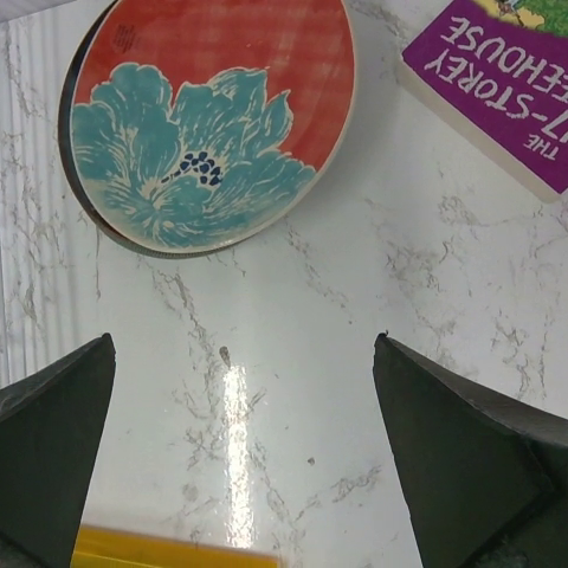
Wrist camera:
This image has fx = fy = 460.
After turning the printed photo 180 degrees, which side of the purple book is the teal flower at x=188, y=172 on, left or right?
Right.
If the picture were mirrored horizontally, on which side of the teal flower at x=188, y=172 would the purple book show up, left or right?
Left.
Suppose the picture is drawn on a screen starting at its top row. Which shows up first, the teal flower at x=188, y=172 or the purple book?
The purple book.
